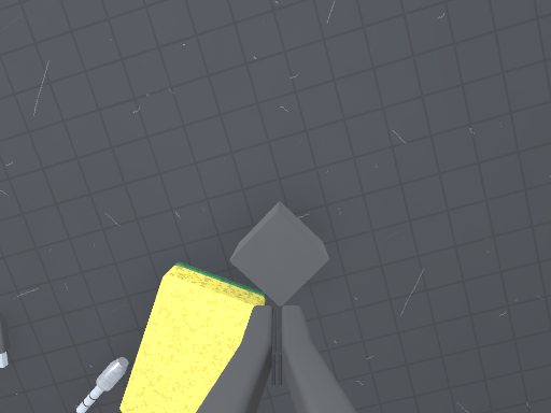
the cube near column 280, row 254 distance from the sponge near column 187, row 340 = 0.084 metres
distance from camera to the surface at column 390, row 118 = 0.223 metres
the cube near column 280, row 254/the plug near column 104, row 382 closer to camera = the cube
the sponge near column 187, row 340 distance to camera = 0.221 metres
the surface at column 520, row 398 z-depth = 0.249 metres
